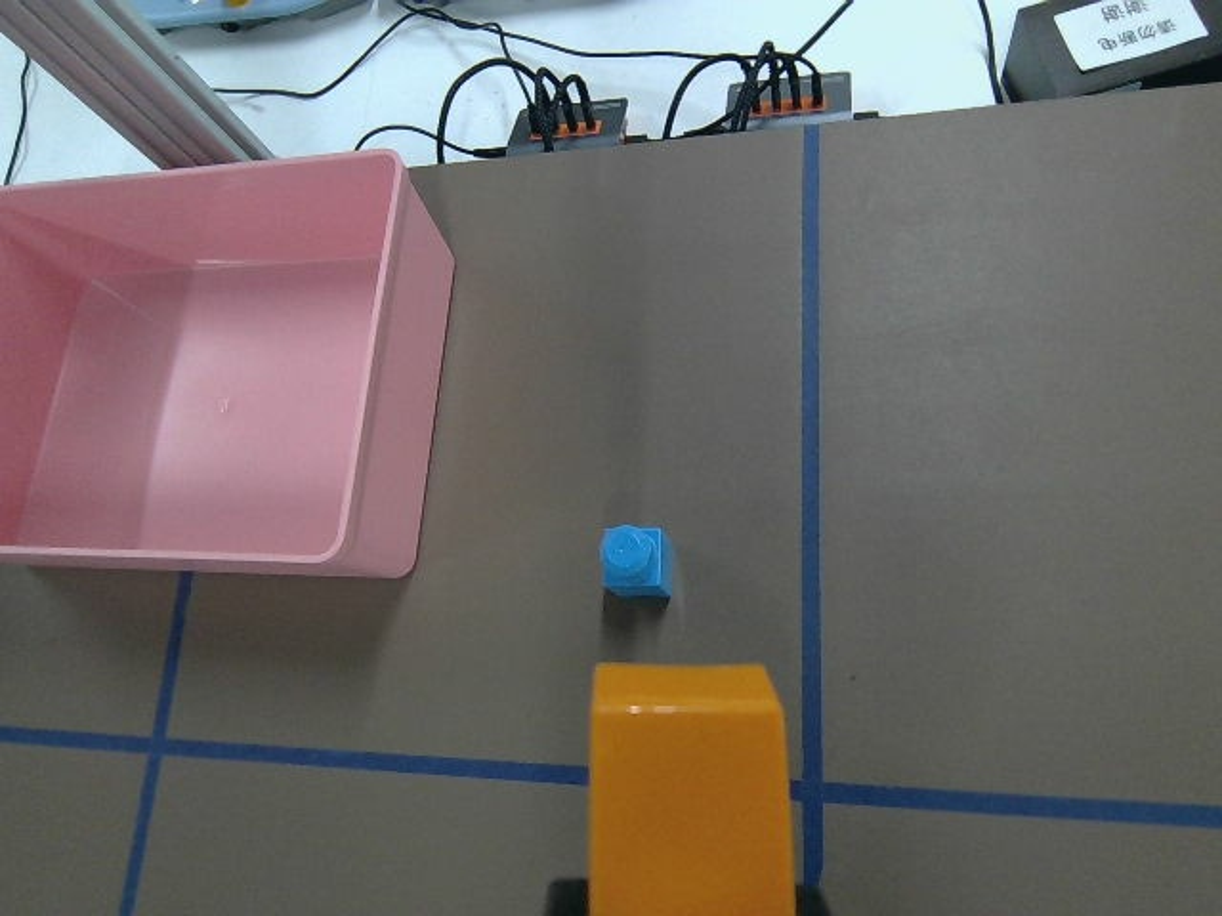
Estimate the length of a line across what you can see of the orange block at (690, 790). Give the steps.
Actual span ≈ 3.2 cm
Edges: (590, 790), (787, 790)
Apparent span = 787 - 590 = 197 px
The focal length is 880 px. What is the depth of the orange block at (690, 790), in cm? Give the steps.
Depth = focal length · actual span / apparent span = 880 · 3.2 / 197 = 14.3 cm
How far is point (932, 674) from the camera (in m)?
0.452
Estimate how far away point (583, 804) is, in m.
0.472
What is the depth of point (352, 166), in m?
0.521
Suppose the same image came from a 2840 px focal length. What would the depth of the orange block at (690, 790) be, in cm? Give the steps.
Depth = focal length · actual span / apparent span = 2840 · 3.2 / 197 = 46.1 cm
